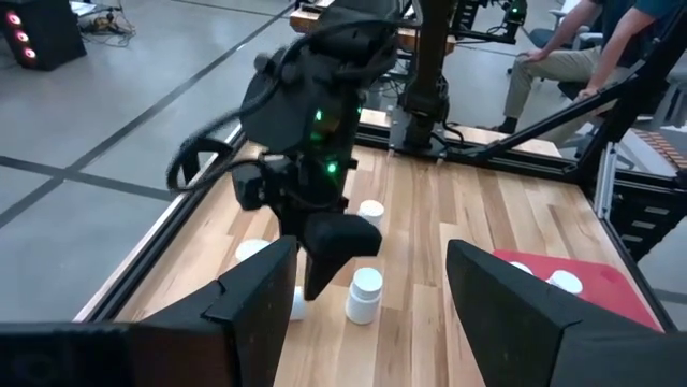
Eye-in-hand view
**Question:** Explaining to a person looking back at the camera: is the round white cap at (244, 247) on their left or right relative to the white bottle at (363, 300)?
**Answer:** right

**Question:** A gripper heading camera-left to come level with the round white cap at (244, 247) halts here. Which error is this, stopped short or overshot?
**Answer:** stopped short

